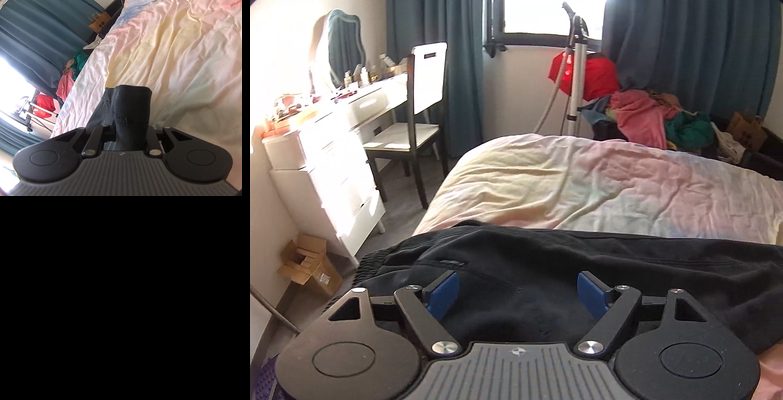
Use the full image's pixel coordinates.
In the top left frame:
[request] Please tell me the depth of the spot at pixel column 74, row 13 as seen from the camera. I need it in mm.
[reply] 1234 mm
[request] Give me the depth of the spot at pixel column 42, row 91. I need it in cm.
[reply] 124.1 cm
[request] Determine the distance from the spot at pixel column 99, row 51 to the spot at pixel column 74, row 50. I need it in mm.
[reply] 1079 mm
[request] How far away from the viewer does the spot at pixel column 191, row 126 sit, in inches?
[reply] 5.3 in
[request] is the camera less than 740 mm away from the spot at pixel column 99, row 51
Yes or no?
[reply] Yes
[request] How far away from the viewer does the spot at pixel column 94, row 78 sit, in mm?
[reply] 474 mm
